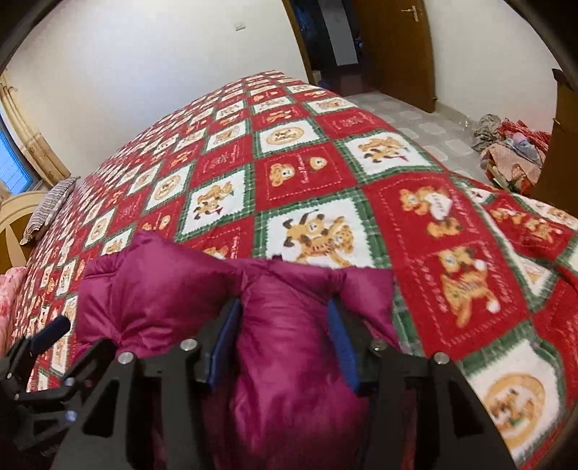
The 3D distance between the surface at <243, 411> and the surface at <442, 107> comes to 214.2 centimeters.
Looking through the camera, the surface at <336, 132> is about 24.5 centimeters away.
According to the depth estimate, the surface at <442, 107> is 119.9 centimeters from the camera.
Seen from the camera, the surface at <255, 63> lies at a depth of 143.6 centimeters.
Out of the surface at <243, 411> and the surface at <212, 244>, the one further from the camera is the surface at <212, 244>.
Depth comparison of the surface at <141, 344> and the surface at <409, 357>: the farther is the surface at <141, 344>.
